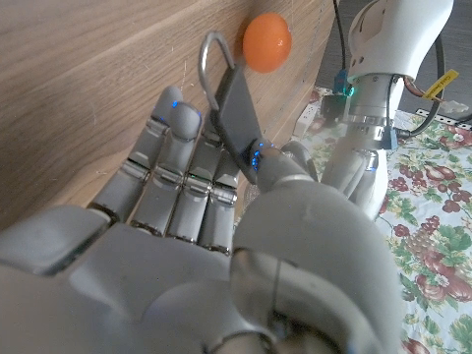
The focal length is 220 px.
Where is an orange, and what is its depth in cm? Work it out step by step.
Position in the image: (266, 41)
Edge pixels: (242, 42), (291, 42)
Apparent size = 291 - 242 = 49 px
Real size ≈ 6.9 cm
Depth = focal length × real size / apparent size = 220 × 6.9 / 49 = 31.0 cm
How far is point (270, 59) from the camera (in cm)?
31.8
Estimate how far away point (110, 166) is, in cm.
23.3
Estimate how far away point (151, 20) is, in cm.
20.4
